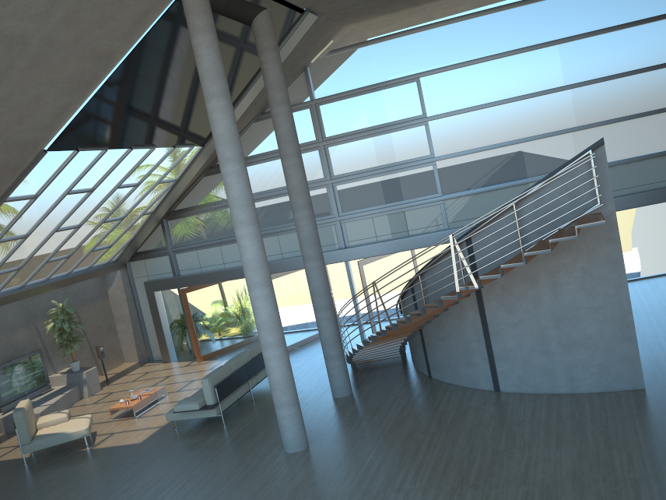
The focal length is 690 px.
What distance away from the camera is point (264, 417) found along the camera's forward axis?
484 inches

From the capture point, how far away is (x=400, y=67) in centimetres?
1530

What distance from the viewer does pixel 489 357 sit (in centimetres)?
1099

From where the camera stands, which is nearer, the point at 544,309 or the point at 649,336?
the point at 544,309

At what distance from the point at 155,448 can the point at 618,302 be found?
7883 mm

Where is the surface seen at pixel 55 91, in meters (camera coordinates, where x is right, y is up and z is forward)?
(-3.87, 2.21, 9.69)

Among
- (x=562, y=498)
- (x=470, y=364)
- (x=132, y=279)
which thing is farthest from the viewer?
(x=132, y=279)

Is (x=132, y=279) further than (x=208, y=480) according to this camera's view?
Yes

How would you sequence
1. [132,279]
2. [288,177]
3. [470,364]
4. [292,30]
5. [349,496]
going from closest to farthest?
[349,496], [470,364], [288,177], [292,30], [132,279]

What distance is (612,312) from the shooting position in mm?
9843

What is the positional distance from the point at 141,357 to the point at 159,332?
4.76 feet

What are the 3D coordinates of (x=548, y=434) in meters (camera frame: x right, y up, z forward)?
(2.84, -2.42, 9.04)

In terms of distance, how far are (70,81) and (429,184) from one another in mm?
8270

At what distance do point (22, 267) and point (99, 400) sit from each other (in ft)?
12.5

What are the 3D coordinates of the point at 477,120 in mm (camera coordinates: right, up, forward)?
(3148, 2824, 15074)

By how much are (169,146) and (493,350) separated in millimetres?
7704

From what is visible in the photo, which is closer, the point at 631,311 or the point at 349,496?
the point at 349,496

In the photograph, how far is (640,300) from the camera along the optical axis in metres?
14.8

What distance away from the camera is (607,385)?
10033 millimetres

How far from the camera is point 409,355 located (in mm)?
14301

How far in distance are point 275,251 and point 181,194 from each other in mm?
2933

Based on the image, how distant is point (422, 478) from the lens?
8533 mm

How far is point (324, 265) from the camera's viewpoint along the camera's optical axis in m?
12.4
